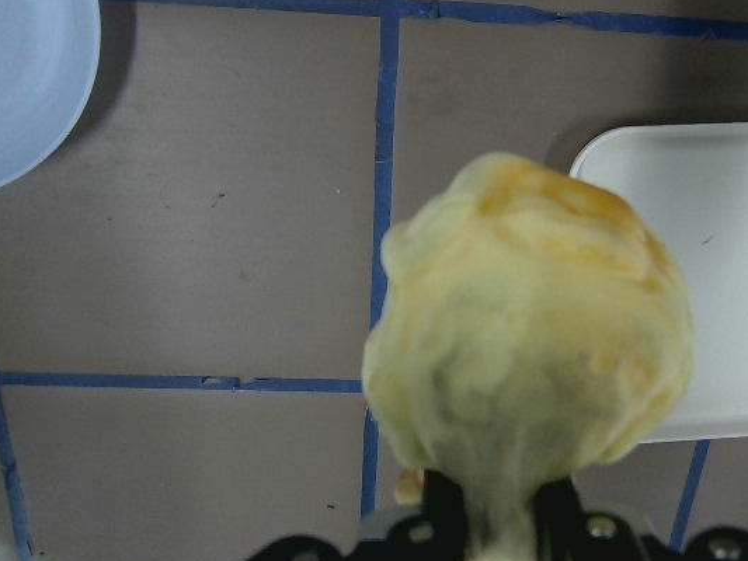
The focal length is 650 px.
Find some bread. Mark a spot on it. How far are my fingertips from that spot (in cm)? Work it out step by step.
Where the fingertips would meet: pixel (491, 476), depth ≈ 16.0 cm
Bread: pixel (532, 324), depth ≈ 13.8 cm
Forward = object depth - fingertip depth = 13.8 - 16.0 = -2.2 cm
Right of the fingertips ≈ 0.7 cm
Down from the fingertips ≈ -4.0 cm
Total distance = √(forward² + right² + down²) = √((-2.2)² + 0.7² + (-4.0)²) = 4.6 cm
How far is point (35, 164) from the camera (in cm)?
33.8
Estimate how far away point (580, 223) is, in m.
0.146
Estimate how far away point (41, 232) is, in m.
0.380
